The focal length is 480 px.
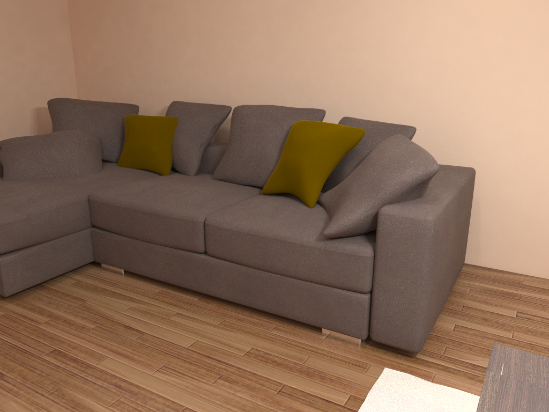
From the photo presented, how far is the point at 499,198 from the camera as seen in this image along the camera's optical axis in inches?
129

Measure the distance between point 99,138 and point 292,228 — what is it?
90.7 inches

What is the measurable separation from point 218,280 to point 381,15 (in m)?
2.18

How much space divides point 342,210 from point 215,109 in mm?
1900

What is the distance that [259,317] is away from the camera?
274cm

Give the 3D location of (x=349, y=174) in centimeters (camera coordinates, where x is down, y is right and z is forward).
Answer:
(-18, 43, 269)

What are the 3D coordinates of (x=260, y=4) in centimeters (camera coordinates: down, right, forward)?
(-162, -11, 383)

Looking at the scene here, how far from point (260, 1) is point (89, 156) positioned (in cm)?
184

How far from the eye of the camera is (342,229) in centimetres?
230

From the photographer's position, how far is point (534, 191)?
3.16 meters

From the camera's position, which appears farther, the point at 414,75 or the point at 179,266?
the point at 414,75

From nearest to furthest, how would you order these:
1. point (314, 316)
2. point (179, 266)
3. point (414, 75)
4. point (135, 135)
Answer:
point (314, 316) → point (179, 266) → point (414, 75) → point (135, 135)

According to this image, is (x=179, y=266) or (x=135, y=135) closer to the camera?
(x=179, y=266)

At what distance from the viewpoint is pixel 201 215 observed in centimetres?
279

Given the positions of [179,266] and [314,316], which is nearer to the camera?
[314,316]

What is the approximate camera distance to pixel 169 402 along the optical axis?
6.70 feet

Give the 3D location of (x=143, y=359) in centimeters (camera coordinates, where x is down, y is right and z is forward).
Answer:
(75, -64, 234)

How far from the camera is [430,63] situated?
329 centimetres

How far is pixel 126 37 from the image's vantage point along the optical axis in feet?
15.2

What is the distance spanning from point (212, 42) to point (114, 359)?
9.33 ft

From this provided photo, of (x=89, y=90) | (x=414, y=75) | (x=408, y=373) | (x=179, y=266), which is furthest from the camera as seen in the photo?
(x=89, y=90)

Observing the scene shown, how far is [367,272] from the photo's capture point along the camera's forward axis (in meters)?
2.31

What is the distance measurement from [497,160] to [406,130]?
86cm
